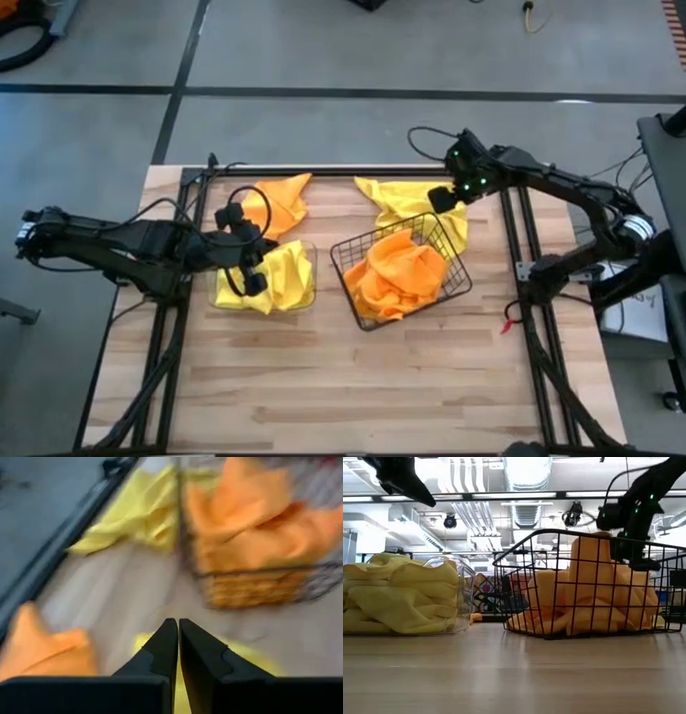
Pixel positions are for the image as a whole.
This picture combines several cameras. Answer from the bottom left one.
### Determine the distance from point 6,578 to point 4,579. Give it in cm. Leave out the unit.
1

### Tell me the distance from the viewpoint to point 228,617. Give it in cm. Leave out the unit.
35

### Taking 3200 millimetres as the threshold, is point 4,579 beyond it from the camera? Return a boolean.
false

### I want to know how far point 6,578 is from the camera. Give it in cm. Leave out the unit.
160

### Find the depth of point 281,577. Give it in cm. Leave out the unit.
30

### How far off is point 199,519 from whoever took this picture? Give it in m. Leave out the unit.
0.33

